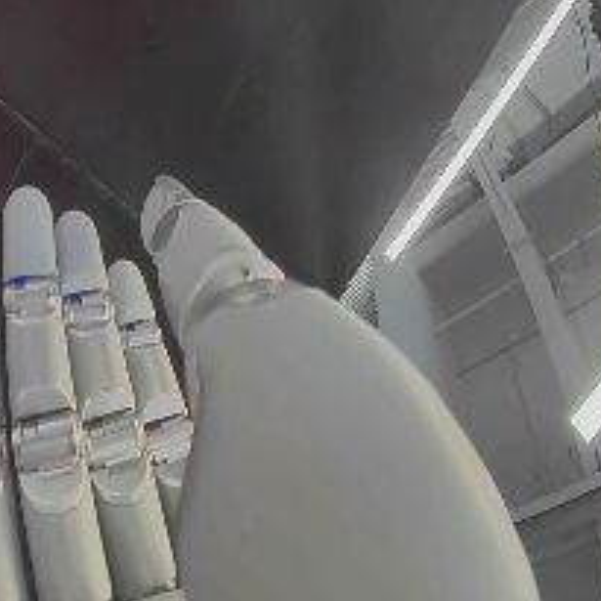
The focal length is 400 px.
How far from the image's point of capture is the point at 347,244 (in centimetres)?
146.3

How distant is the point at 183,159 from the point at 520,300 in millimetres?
2553

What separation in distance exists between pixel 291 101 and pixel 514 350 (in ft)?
7.75

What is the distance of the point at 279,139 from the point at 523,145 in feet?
9.28

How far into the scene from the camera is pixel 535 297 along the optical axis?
2.23m

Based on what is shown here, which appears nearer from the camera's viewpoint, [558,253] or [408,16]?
[408,16]

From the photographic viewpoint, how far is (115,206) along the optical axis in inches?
38.87

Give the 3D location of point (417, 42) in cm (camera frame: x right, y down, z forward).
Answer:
(37.9, -65.0, 114.4)

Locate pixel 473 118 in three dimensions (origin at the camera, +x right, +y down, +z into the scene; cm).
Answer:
(132.2, -110.9, 279.0)

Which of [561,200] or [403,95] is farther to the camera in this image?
[561,200]

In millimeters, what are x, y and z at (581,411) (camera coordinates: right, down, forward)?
(1027, 295, 1225)

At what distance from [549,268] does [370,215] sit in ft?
6.48

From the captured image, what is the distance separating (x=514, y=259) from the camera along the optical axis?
2.42 metres

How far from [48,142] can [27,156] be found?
5.6 cm

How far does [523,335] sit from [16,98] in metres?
2.99

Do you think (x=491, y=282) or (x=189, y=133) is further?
(x=491, y=282)

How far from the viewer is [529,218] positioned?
2.84 metres

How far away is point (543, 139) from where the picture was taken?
2967 mm

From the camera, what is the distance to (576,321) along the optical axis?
2.49 metres

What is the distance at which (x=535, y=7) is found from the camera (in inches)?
115.06

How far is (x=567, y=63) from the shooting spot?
2808 millimetres
